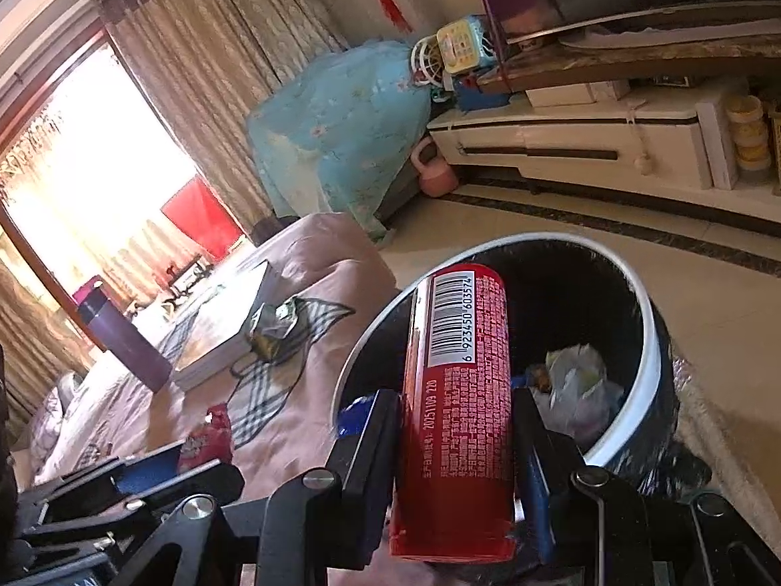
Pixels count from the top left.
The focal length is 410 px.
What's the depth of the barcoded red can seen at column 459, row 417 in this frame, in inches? ~3.9 in
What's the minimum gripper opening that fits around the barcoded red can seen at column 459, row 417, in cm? ~2.8 cm
